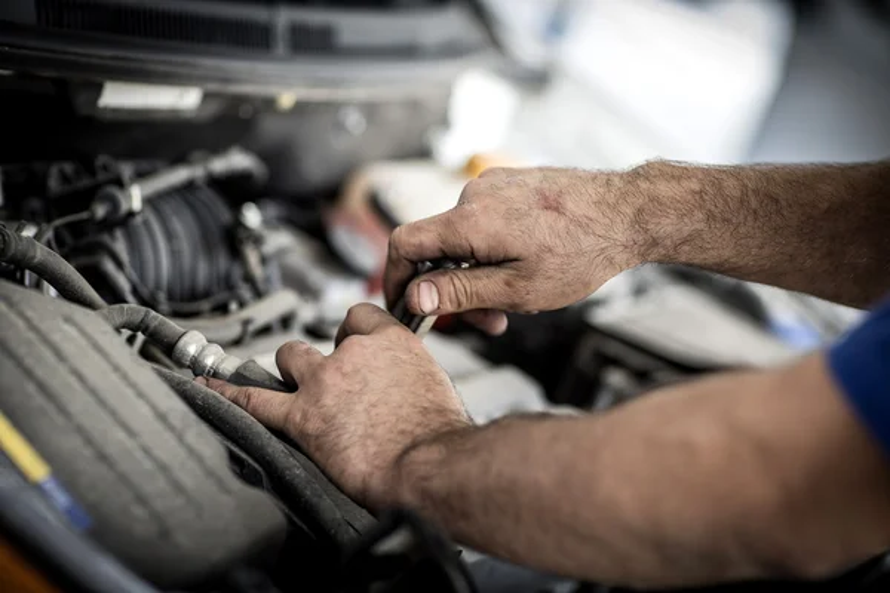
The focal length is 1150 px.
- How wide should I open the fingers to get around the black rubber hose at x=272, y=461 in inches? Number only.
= 0.9
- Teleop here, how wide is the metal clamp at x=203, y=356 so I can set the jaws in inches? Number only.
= 1.0
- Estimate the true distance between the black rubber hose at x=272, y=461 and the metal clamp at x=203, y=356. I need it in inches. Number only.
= 4.7
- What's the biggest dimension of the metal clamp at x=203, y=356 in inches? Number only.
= 2.0
